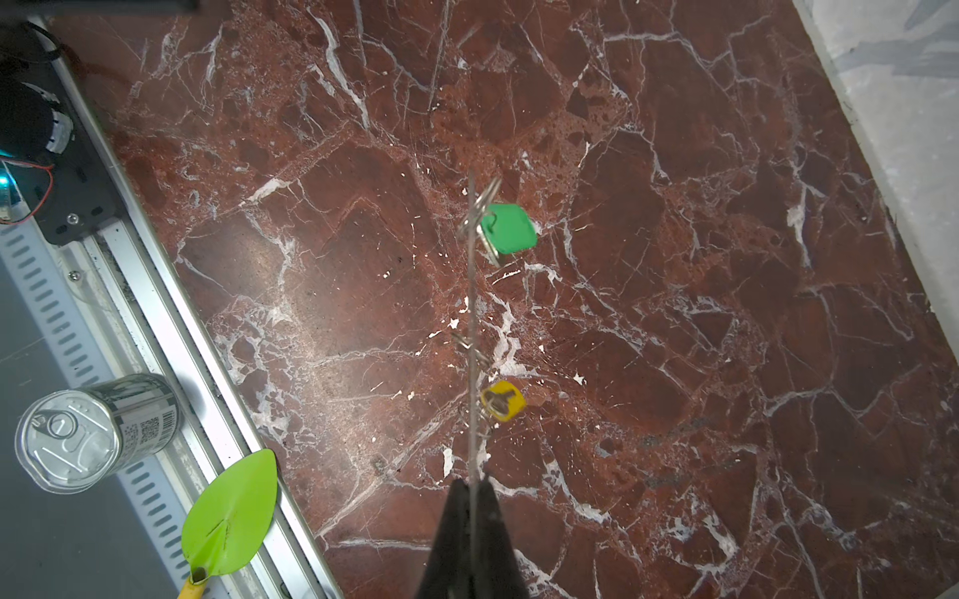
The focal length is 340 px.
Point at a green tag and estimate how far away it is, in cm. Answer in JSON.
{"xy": [510, 228], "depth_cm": 35.1}
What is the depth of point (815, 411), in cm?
37.2
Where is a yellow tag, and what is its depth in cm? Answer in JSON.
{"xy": [503, 400], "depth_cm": 35.1}
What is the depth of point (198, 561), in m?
0.305
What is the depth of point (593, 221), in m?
0.357
